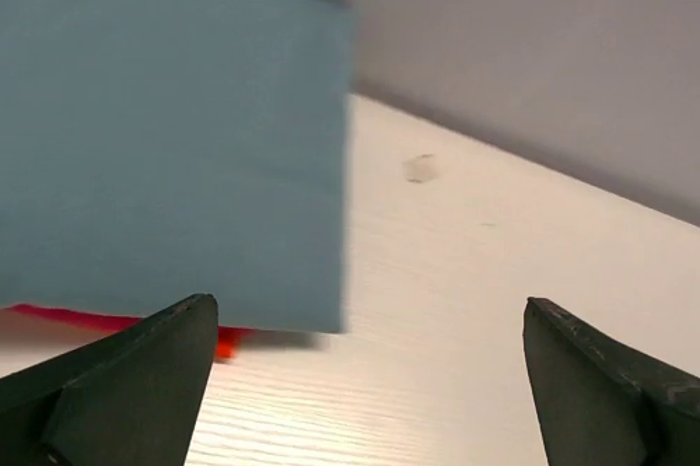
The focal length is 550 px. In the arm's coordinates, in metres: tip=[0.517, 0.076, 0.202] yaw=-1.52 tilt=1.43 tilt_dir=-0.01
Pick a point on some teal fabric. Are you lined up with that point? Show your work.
Teal fabric: at (150, 94)
Going straight down, the gripper lands at: (239, 438)
Gap right in the picture ≈ -0.082 m
Gap up in the picture ≈ 0.147 m
Picture right, in the arm's axes = (cos(yaw), sin(yaw)) = (cos(-1.52), sin(-1.52)) = (0.051, -0.999)
Picture up, in the arm's axes = (-sin(yaw), cos(yaw)) = (0.999, 0.051)
Move = gap right × picture right + gap up × picture up = -0.082 × (0.051, -0.999) + 0.147 × (0.999, 0.051) = (0.143, 0.089) m
Target = tip + move = (0.517, 0.076) + (0.143, 0.089) = (0.660, 0.165) m
Length of the move = √(0.143² + 0.089²) = 0.168 m
Lined up (within 0.02 m)? 0.168 ≥ 0.02, so no
